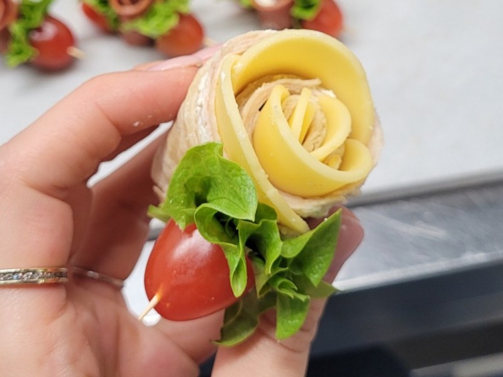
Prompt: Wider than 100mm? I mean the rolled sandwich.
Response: No.

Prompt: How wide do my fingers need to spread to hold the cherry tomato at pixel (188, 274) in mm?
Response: 23mm.

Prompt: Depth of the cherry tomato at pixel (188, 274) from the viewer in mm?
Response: 216mm.

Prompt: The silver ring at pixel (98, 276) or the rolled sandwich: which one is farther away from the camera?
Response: The silver ring.

